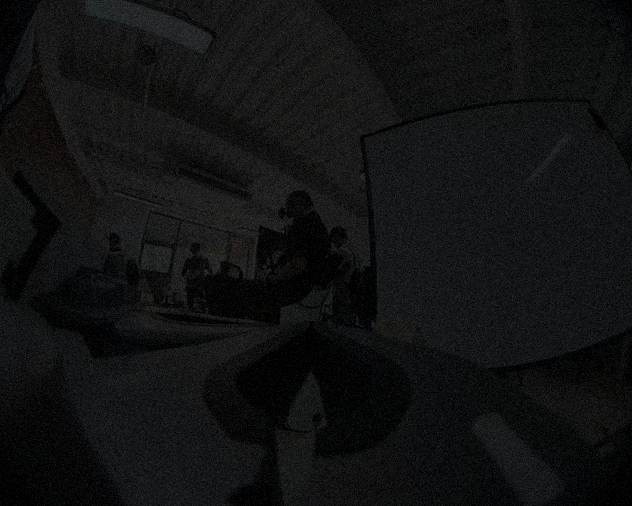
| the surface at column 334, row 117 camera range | 5.4 feet |
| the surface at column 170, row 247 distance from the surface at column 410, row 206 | 17.5 feet |
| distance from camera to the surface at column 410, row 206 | 1.6 feet |
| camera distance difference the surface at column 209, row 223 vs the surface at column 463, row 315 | 13.2 feet |
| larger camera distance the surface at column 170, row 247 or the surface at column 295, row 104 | the surface at column 170, row 247 |
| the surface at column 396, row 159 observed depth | 1.8 feet |
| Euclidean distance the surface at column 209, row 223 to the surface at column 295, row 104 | 13.6 feet |
